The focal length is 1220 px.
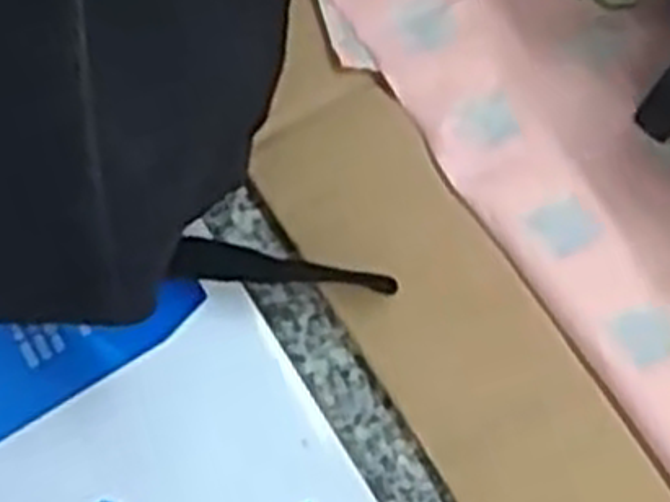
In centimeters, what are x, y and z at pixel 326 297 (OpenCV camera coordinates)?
(-0.3, 1.3, 35.8)

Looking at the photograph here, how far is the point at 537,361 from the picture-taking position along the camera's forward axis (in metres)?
0.350

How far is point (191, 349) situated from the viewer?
353 mm

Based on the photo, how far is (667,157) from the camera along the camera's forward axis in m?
0.363

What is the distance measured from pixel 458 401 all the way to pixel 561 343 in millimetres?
34

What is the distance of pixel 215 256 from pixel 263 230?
2.3 cm

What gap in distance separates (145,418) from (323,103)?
10.6 cm

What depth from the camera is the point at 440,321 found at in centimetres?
35.4

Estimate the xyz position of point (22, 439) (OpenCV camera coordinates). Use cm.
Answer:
(-8.8, 5.2, 34.5)

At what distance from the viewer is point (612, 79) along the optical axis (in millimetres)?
369

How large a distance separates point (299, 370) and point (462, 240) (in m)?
0.061

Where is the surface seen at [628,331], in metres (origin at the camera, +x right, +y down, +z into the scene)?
(0.083, 0.022, 0.350)

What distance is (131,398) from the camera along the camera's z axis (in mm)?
350

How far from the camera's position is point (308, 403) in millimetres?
352

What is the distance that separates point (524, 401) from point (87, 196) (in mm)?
142

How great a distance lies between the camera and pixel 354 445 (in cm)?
35.0

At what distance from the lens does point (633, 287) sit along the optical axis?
354mm

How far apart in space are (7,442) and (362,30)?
159 millimetres
